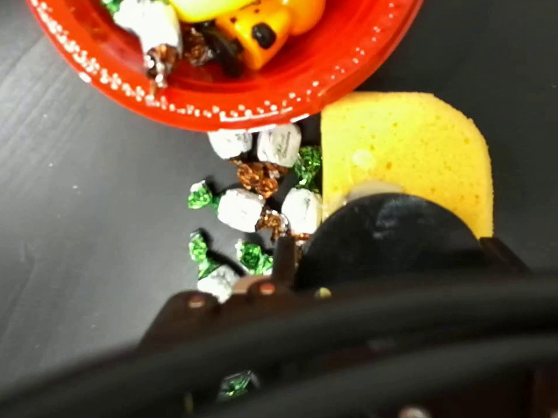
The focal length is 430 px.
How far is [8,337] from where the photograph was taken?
25.8 cm

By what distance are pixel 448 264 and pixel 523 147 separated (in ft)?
0.373

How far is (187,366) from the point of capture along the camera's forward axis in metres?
0.093

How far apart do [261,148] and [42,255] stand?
0.463 feet

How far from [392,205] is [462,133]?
4.8 centimetres

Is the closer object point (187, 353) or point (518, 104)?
point (187, 353)

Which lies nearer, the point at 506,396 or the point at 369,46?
the point at 506,396

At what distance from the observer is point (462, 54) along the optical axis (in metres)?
0.212

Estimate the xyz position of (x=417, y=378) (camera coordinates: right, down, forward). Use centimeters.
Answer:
(2.6, 3.2, 7.9)

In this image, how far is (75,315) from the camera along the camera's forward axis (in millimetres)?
252

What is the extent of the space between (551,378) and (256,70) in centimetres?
14.9

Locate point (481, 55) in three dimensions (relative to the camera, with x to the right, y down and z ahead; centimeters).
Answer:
(10.3, -7.8, 21.1)

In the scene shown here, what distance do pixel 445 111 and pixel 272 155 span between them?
0.086 m

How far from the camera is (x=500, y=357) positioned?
8.7cm

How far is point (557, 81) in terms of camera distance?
208mm

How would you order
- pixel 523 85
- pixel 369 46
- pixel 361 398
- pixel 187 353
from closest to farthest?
pixel 361 398, pixel 187 353, pixel 369 46, pixel 523 85

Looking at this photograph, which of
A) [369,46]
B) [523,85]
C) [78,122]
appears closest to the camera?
[369,46]

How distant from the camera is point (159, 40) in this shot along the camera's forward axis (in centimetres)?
16.6

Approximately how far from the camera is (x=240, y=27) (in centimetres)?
16.9

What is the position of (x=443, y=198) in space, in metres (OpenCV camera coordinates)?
(0.063, -0.004, 0.161)

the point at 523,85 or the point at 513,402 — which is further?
the point at 523,85

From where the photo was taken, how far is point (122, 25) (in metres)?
0.172

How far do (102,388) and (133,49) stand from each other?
5.27 inches
